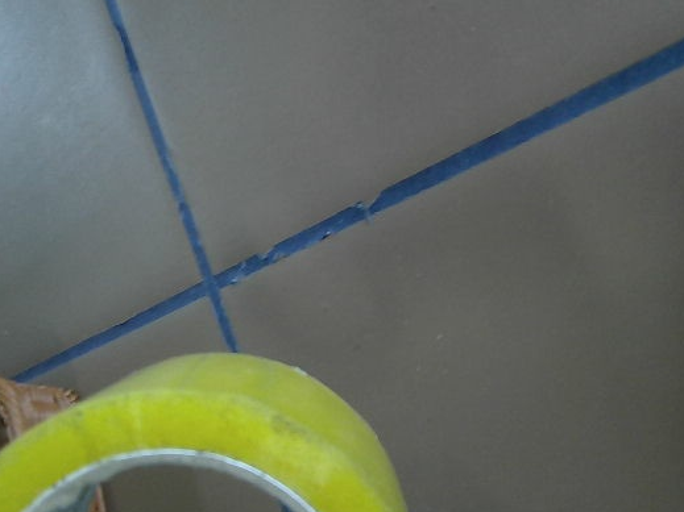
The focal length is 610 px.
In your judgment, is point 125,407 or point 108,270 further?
point 108,270

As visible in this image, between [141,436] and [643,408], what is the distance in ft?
0.748

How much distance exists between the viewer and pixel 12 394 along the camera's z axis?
0.420 m

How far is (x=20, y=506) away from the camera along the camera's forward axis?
4.28 inches

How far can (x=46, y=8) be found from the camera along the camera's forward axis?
1.514 ft

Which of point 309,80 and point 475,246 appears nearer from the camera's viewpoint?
point 475,246

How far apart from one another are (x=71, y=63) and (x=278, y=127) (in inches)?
8.00

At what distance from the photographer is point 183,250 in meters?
0.405

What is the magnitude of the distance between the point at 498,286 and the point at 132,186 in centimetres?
26.7

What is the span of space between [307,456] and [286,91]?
275 millimetres

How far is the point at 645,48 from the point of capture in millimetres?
250

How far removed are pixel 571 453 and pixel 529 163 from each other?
134 millimetres

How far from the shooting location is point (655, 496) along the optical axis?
26.3 cm

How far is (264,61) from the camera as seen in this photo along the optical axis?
1.164 feet

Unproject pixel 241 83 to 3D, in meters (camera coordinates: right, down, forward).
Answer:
(-0.060, -0.104, 0.365)

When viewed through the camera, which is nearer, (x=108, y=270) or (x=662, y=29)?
(x=662, y=29)

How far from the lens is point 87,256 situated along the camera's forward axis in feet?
1.515

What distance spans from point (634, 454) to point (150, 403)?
0.233m

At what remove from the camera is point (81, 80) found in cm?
44.7

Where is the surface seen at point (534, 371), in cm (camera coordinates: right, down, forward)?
(9.0, 5.4, 28.7)

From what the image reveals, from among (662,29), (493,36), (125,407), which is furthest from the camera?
(493,36)

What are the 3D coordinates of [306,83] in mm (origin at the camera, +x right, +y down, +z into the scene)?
(-20, -97, 341)

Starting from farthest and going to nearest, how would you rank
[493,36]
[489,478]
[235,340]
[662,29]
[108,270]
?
[108,270], [235,340], [489,478], [493,36], [662,29]
